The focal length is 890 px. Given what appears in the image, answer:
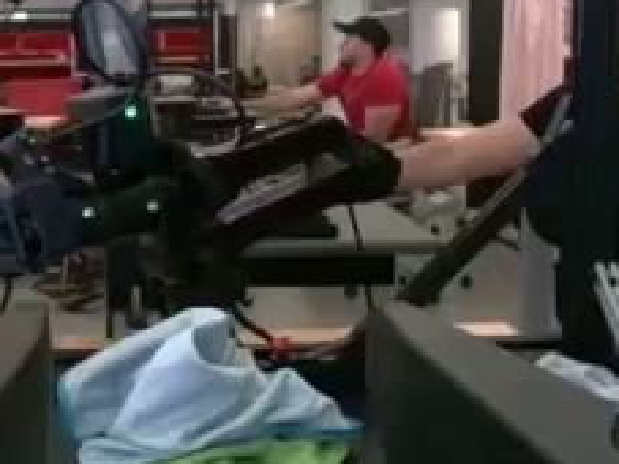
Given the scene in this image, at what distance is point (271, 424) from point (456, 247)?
277 mm

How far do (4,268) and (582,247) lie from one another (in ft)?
1.69

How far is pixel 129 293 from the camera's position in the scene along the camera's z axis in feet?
3.01

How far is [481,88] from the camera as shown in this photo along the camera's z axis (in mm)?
5231

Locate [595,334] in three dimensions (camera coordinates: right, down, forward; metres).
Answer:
(0.251, 0.091, 0.868)

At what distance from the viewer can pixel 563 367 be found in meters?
0.78

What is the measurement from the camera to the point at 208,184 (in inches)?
31.36

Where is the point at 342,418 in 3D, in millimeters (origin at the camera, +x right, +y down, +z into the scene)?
(20, 137, 676)

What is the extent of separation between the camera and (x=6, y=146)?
71.0 centimetres

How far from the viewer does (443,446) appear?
0.09 m

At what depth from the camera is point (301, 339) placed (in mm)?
897

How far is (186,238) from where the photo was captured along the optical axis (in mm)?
795

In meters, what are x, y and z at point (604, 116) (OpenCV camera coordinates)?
(0.251, -0.103, 0.833)

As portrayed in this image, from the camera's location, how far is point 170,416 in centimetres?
59.9
